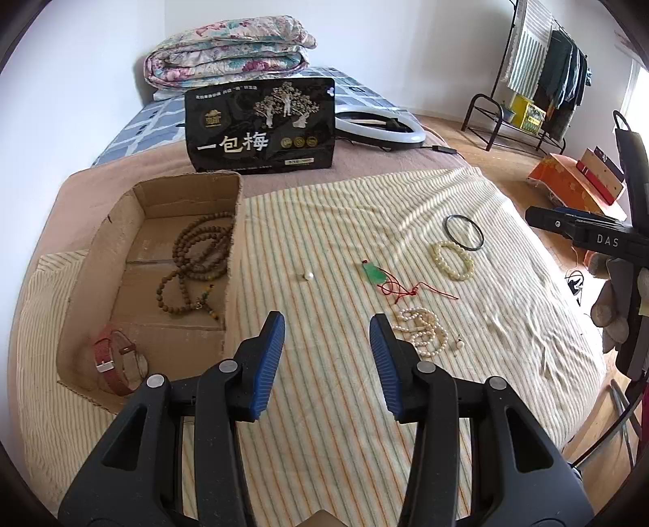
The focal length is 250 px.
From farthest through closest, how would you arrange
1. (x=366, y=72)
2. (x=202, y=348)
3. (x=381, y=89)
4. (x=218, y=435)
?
(x=381, y=89) > (x=366, y=72) > (x=202, y=348) > (x=218, y=435)

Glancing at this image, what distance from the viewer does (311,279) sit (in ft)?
0.86

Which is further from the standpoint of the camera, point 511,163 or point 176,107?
point 511,163

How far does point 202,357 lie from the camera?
7.54 inches

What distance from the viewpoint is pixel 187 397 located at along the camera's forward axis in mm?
64

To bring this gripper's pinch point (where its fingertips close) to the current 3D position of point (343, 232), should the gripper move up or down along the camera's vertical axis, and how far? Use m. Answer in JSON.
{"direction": "up", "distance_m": 0.063}

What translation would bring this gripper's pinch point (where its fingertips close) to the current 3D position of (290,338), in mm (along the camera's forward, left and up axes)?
(88, 32, -41)

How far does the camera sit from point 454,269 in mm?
288

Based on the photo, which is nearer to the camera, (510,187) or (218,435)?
(218,435)

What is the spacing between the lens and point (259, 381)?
7.4 cm

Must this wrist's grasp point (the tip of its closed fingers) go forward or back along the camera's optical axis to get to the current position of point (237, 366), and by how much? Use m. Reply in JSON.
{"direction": "back", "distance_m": 0.055}

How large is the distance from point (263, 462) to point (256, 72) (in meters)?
1.20

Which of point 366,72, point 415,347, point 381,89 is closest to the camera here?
point 415,347

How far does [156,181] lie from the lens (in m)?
0.26

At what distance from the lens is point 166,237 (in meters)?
0.27

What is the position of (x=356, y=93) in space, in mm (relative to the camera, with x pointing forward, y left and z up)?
(827, -119, 631)

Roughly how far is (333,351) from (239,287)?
0.11 m

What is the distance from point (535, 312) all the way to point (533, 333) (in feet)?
0.12

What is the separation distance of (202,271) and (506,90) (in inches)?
96.13

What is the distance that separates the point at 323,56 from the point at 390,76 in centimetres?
50.7

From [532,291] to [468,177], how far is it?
0.892 feet

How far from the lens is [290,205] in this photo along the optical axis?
0.33m

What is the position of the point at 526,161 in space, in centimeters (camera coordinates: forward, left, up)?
(153.9, -174.1, 81.3)

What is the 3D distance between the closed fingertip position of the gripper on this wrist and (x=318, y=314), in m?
0.11

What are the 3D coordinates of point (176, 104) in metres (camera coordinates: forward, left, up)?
(0.679, 0.552, 0.558)

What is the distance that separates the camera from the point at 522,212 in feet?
3.27

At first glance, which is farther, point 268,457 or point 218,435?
point 268,457
